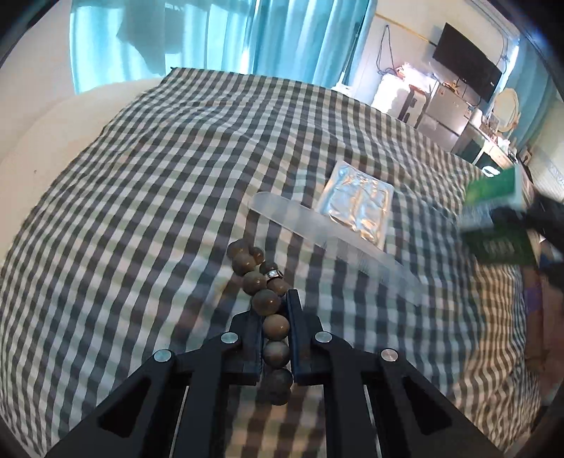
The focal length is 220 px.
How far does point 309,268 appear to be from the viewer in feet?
0.492

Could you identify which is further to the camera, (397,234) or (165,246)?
(397,234)

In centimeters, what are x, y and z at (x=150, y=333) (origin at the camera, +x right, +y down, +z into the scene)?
(-7.4, 5.5, 10.8)

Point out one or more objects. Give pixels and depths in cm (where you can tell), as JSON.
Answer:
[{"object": "silver foil blister pack", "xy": [359, 201], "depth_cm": 18.7}, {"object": "checked cloth", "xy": [141, 211], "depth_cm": 15.2}, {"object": "brown bead bracelet", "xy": [254, 282]}, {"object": "box", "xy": [499, 245]}, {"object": "clear plastic comb", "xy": [318, 229]}]

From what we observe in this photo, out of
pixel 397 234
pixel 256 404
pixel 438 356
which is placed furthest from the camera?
pixel 397 234

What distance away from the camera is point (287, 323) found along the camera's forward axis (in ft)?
0.299

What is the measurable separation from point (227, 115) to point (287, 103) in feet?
0.293

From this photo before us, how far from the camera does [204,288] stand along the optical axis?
0.126 m

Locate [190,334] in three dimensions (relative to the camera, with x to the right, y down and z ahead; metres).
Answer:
(-0.048, 0.053, 0.110)

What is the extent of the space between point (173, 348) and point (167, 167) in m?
0.155

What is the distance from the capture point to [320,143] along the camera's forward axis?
22.3cm

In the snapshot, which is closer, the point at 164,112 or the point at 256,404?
the point at 256,404

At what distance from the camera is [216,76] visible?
0.893 feet

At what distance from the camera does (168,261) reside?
13.5 cm

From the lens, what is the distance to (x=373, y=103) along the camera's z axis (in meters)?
1.390

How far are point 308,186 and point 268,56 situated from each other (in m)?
1.935

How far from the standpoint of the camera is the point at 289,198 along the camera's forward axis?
0.178m

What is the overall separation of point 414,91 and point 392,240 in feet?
5.092
